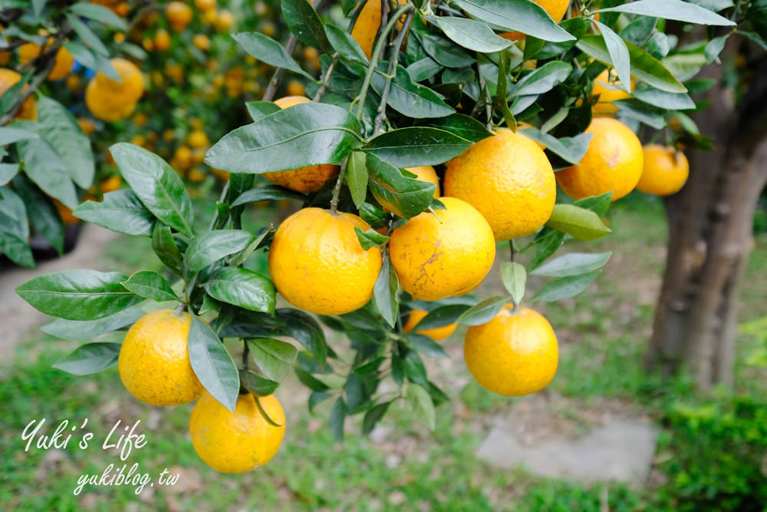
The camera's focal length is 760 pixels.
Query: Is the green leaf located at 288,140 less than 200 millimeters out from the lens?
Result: No
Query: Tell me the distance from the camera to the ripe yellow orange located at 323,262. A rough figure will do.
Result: About 469 millimeters
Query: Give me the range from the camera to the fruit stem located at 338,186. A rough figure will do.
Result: About 474 millimeters
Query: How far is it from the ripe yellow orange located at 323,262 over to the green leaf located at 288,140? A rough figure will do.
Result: About 78 millimeters
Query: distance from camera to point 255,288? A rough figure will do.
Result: About 484 millimeters
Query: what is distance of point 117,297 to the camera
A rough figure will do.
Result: About 512 millimeters
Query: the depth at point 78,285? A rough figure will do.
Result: About 496 millimeters
